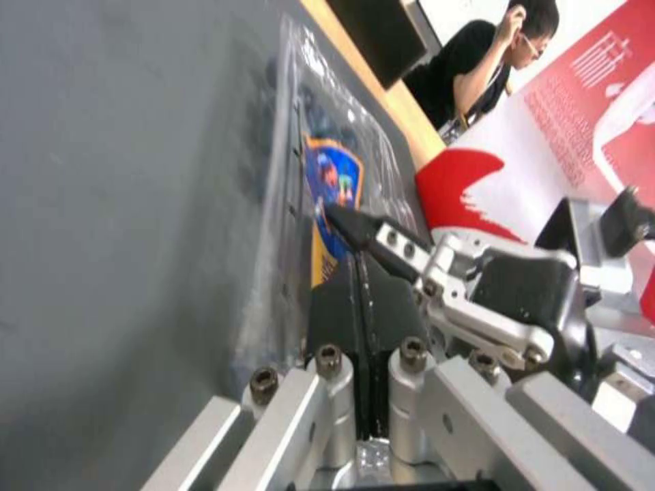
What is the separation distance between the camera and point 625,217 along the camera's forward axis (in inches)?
5.63

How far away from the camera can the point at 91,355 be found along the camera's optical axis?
0.315 feet

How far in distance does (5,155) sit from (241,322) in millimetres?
87

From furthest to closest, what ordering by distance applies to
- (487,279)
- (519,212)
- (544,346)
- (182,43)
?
1. (519,212)
2. (182,43)
3. (487,279)
4. (544,346)

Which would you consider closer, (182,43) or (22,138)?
(22,138)

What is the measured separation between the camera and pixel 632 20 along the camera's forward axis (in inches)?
12.05

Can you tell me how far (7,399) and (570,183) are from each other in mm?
385

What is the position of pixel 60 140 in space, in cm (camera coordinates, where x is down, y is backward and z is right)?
(-2.8, -11.2, -9.2)

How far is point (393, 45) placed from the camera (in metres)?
0.510

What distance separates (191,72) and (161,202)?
7.3 cm

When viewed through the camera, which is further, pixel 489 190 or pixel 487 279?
pixel 489 190

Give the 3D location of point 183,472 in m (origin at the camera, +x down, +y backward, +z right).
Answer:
(0.032, -0.063, -0.028)

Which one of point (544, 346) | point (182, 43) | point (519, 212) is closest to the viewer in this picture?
point (544, 346)

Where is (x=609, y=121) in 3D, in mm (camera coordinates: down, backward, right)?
(-84, -294, 252)

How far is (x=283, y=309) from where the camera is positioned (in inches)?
6.43

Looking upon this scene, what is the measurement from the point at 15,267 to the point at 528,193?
0.375 m

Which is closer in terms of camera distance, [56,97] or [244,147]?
[56,97]

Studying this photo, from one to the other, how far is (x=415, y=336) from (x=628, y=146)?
308 millimetres

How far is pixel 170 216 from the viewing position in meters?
0.135

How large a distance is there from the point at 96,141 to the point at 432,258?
13.8 cm

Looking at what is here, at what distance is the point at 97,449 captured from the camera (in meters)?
0.089

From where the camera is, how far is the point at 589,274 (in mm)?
146

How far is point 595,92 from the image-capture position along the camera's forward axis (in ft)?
1.014
